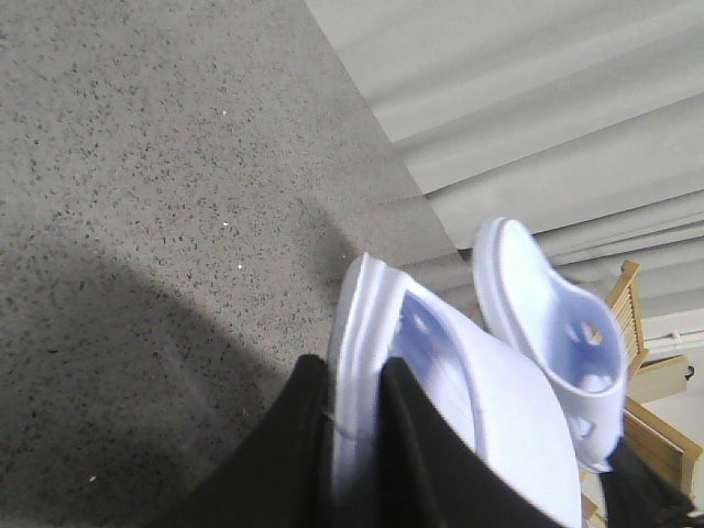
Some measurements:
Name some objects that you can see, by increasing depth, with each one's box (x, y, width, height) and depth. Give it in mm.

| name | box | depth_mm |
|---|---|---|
| white plastic object | [328, 254, 253, 273] | 149 |
| white plastic object | [473, 218, 154, 254] | 401 |
| wooden frame | [625, 398, 79, 97] | 884 |
| wooden frame | [605, 261, 43, 117] | 993 |

